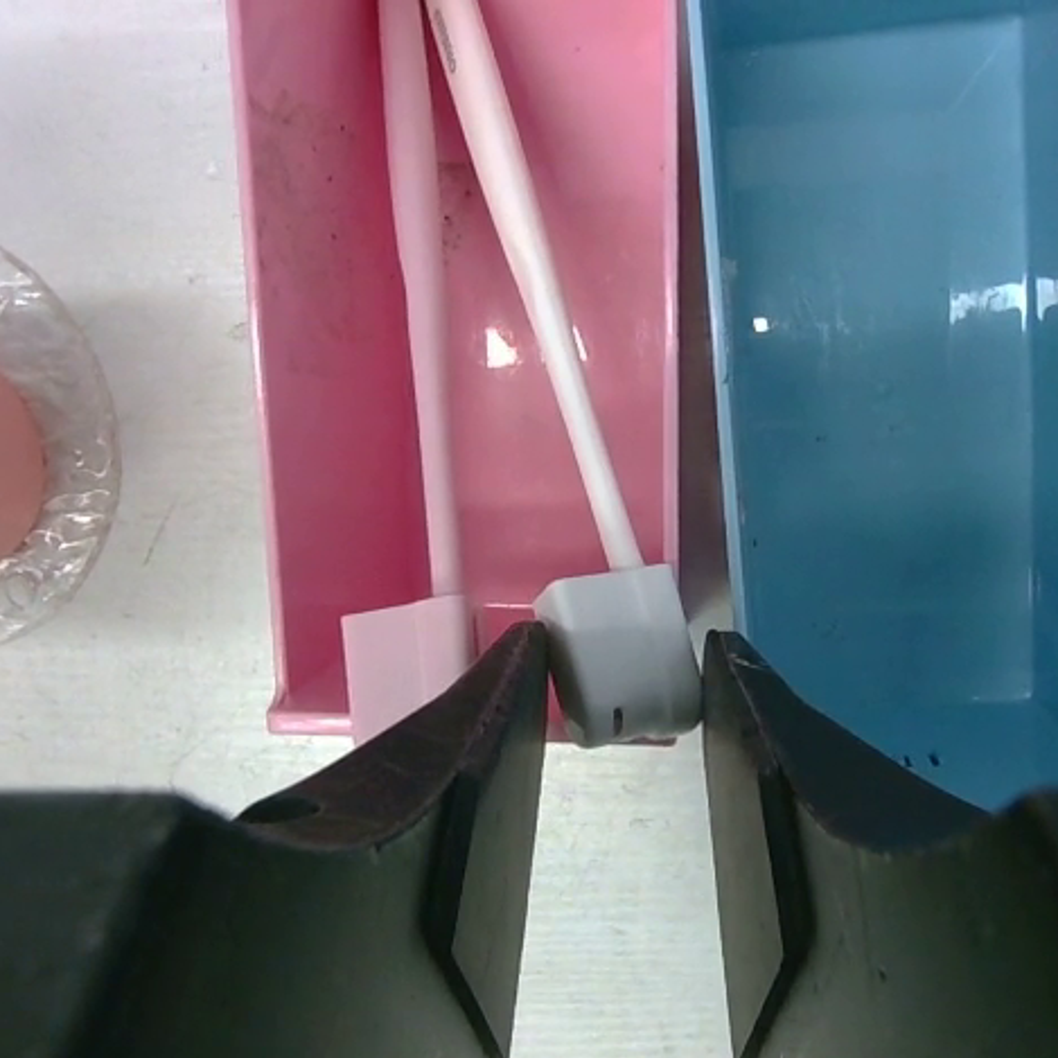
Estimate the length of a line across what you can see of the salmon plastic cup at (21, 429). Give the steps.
Physical size ≈ 9.8 cm
Endpoints: (21, 265), (21, 632)
Size in pixels = 632 - 265 = 367 px
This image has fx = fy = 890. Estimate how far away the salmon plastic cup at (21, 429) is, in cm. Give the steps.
Distance from the camera = focal length × physical size / size in pixels = 890 × 9.8 / 367 = 23.8 cm
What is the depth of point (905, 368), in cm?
20.9
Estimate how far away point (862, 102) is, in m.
0.201
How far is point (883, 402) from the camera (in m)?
0.211
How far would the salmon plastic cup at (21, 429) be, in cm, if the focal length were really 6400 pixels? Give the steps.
Distance from the camera = focal length × physical size / size in pixels = 6400 × 9.8 / 367 = 170.9 cm
